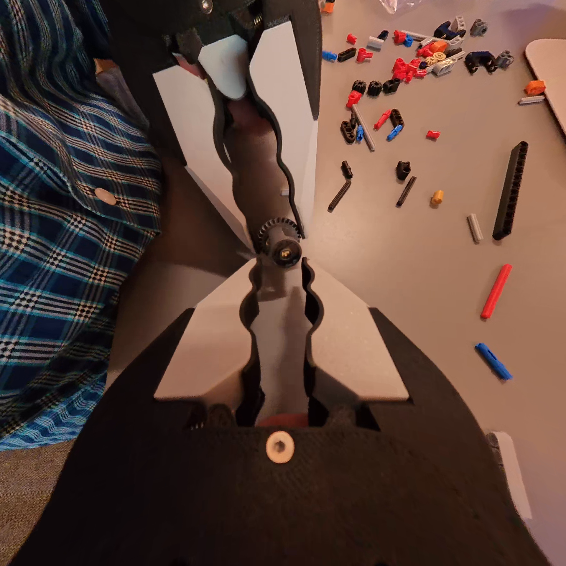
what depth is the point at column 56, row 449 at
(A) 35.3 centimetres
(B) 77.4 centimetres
(B) 77.4 centimetres

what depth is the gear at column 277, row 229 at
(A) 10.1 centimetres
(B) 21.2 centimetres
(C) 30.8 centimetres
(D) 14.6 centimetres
(D) 14.6 centimetres

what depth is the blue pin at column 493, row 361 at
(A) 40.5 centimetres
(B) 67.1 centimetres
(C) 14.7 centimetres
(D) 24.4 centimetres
(C) 14.7 centimetres

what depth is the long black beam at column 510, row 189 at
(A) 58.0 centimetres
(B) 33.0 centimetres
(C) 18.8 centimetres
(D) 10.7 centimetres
(C) 18.8 centimetres

